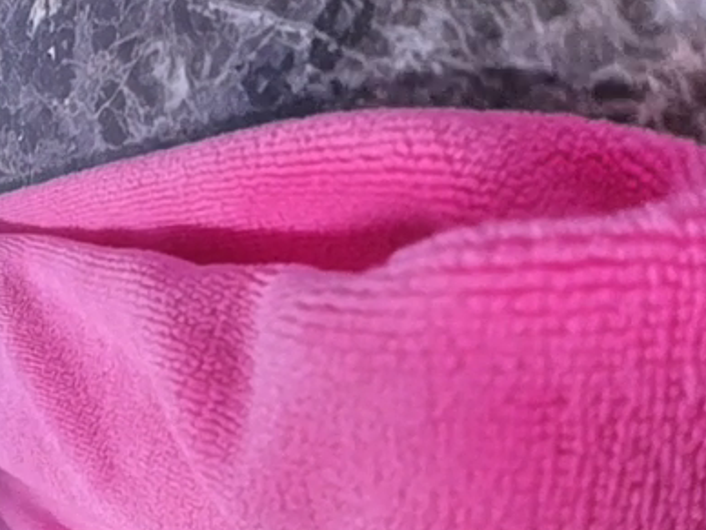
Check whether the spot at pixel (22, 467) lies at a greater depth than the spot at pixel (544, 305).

Yes

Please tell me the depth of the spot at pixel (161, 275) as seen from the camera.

In camera coordinates, the spot at pixel (161, 275) has a depth of 104mm.

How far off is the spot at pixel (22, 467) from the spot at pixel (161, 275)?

The spot at pixel (22, 467) lies at a distance from the spot at pixel (161, 275) of about 129mm.

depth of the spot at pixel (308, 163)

The spot at pixel (308, 163) appears at a camera distance of 88mm.

